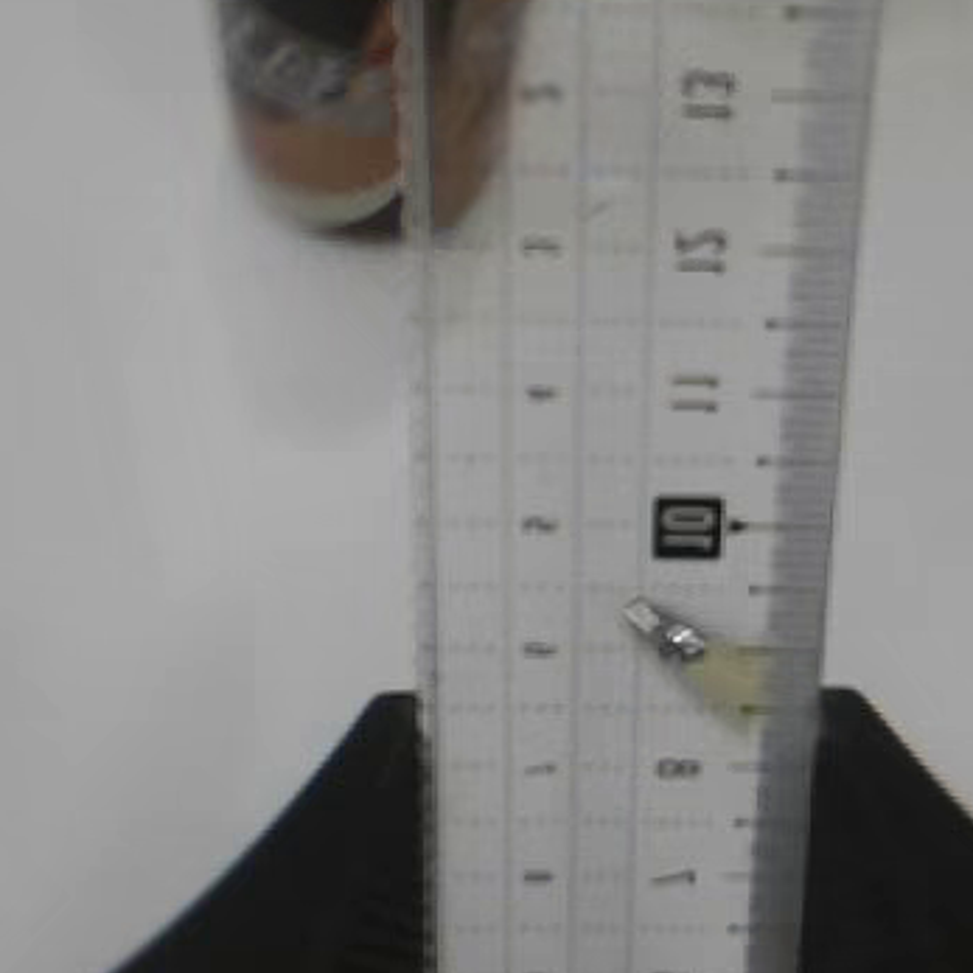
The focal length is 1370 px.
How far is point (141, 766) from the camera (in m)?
0.257
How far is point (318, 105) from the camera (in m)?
0.235
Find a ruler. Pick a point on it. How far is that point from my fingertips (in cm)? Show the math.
Where the fingertips would meet: pixel (606, 731), depth: about 12.1 cm
Ruler: pixel (643, 385), depth: about 9.5 cm
Ahead = object depth - fingertip depth = 9.5 - 12.1 = -2.6 cm
Right of the fingertips: about 0.3 cm
Down from the fingertips: about -2.9 cm
Distance = sqrt(ahead^2 + right^2 + down^2) = sqrt((-2.6)^2 + 0.3^2 + (-2.9)^2) = 3.9 cm
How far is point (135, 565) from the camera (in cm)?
27.0
